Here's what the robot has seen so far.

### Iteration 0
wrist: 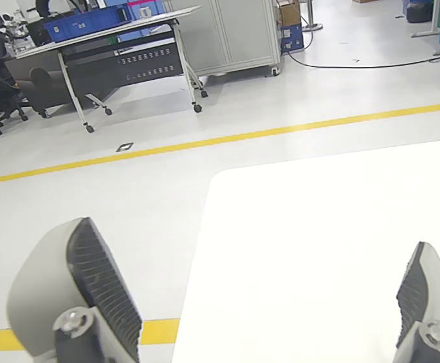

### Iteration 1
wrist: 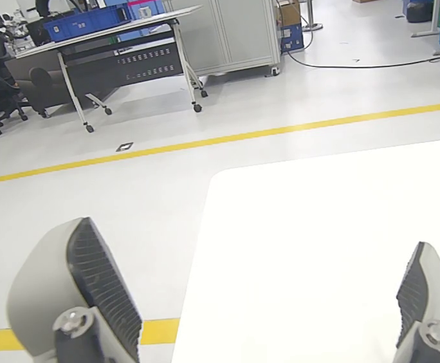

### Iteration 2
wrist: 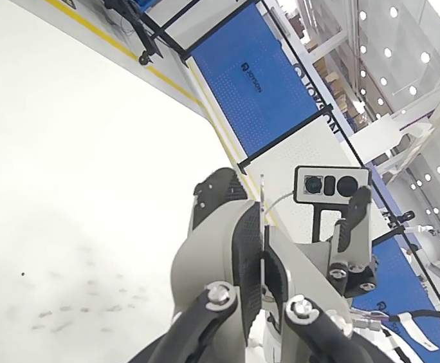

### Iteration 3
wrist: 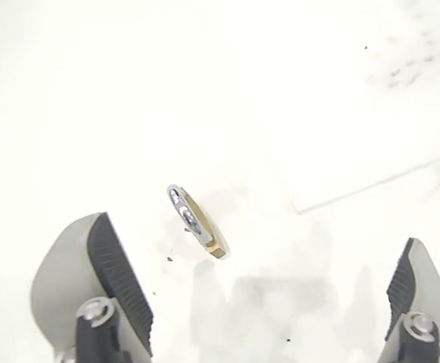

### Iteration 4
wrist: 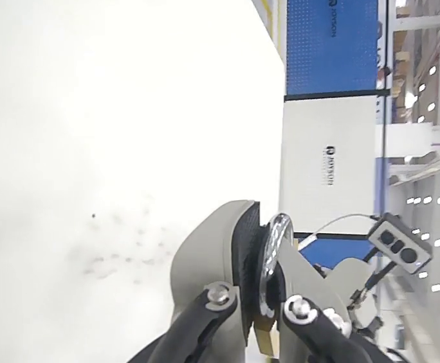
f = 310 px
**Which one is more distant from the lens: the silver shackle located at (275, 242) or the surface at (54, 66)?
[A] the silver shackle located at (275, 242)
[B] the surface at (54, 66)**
[B]

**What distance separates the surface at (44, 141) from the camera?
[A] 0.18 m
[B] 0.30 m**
[A]

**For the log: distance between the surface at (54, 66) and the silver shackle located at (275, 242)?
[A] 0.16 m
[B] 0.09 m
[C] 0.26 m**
[A]

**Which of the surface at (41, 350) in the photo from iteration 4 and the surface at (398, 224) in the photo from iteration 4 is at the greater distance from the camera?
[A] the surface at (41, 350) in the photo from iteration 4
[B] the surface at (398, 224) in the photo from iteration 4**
[B]

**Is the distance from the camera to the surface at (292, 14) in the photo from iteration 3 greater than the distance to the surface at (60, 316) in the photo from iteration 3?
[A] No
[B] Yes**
[B]

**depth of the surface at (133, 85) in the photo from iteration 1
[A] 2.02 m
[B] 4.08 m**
[B]

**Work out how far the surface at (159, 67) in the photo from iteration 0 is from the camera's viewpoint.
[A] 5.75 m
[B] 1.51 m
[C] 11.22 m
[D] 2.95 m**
[D]

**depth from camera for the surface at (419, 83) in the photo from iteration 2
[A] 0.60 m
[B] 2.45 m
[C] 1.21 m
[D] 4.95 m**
[D]

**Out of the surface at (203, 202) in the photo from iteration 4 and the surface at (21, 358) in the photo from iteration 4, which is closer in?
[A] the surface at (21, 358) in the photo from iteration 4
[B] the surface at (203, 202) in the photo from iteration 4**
[A]

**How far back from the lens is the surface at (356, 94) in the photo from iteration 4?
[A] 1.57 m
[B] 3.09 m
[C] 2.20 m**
[B]

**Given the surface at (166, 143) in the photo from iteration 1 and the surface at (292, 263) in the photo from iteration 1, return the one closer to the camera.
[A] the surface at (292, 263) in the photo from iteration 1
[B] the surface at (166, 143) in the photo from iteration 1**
[A]

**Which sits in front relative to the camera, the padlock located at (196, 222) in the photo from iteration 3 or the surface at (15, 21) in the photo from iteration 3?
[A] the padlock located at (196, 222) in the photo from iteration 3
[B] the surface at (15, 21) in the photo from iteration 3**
[A]

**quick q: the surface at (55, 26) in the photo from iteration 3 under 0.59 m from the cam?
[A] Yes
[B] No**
[A]

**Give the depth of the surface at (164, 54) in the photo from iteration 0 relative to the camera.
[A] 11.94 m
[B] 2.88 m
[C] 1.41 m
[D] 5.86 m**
[B]

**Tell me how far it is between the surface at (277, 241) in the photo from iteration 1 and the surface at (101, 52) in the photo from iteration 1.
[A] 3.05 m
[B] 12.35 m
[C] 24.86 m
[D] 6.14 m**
[A]

